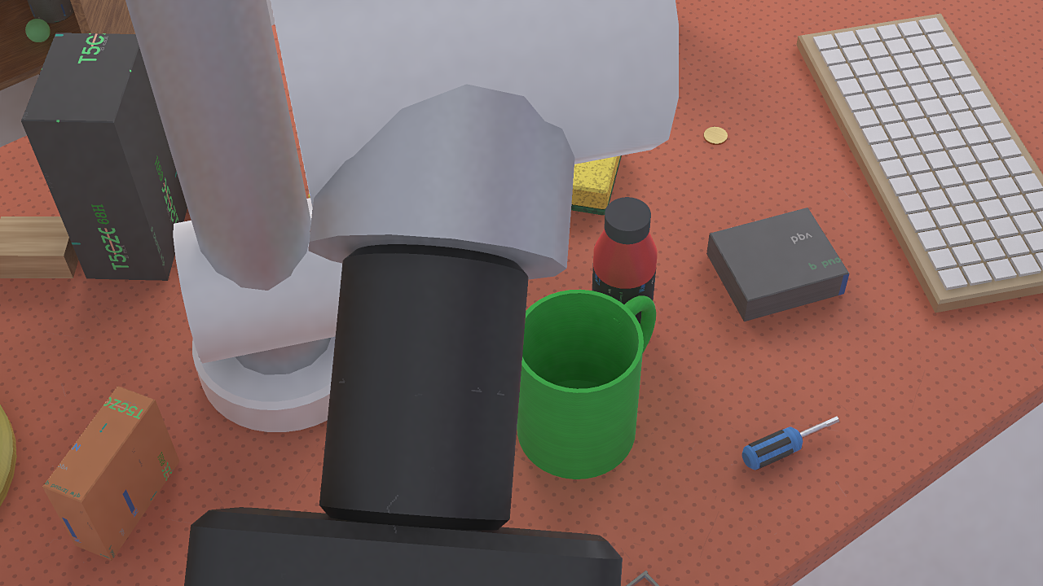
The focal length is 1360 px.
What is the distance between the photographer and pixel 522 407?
87.9 cm

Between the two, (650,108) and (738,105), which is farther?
(738,105)

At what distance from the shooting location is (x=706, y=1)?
47.85 inches

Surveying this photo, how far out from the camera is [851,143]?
1088mm

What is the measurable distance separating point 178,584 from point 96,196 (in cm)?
27.8

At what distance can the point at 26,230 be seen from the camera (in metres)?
1.02

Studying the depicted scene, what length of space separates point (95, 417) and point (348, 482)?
0.55 meters

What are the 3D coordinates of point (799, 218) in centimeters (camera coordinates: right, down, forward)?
(20.7, -5.6, 101.6)

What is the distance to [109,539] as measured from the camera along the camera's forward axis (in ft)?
2.83

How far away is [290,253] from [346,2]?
0.52 metres

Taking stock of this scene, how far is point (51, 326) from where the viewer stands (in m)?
0.99

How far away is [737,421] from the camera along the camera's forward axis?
93.4 cm

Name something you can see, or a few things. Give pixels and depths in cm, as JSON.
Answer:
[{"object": "box", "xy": [106, 156], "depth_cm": 91.8}]

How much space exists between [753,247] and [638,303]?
15.1 cm

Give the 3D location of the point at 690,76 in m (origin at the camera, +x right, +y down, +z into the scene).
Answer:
(0.143, -0.183, 1.153)

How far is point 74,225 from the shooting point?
975 millimetres

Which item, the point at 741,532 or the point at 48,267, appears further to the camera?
the point at 48,267

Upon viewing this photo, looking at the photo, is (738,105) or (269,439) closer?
(269,439)
